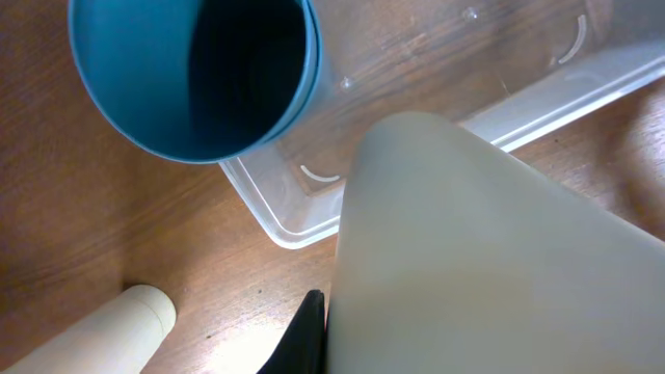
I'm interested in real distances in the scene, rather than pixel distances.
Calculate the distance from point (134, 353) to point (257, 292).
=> 12.5 cm
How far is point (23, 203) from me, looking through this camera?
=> 38.1 cm
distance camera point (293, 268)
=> 36.1 cm
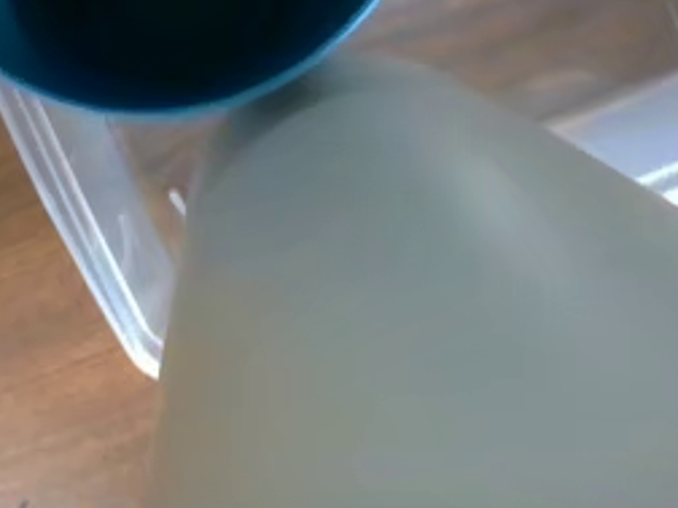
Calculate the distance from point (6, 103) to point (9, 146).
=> 9.7 cm
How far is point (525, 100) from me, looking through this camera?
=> 35.1 cm
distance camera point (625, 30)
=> 35.1 cm
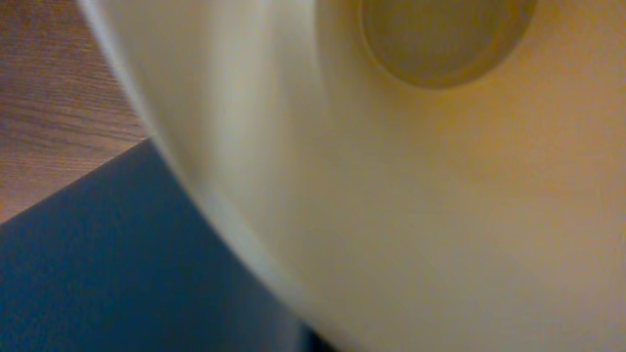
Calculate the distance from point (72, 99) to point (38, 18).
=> 5.1 cm
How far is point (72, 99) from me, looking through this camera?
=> 21.8 cm
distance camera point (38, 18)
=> 19.9 cm
